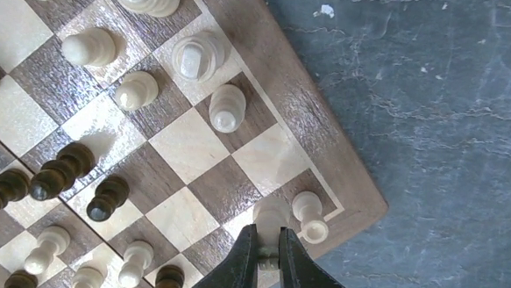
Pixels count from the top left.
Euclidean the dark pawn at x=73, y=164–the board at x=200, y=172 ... 0.060 m
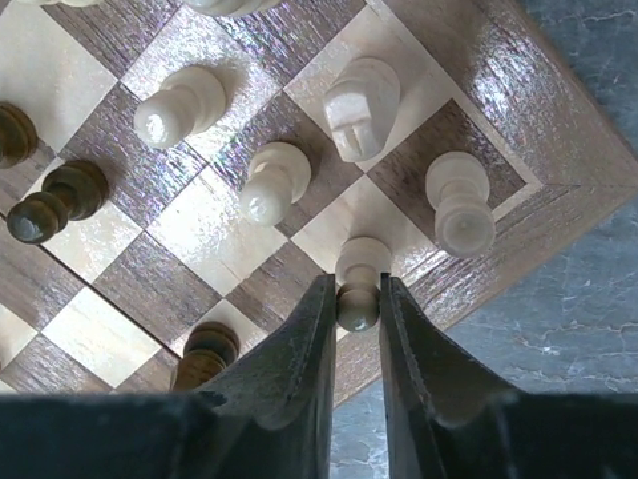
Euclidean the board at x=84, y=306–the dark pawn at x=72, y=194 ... 0.047 m
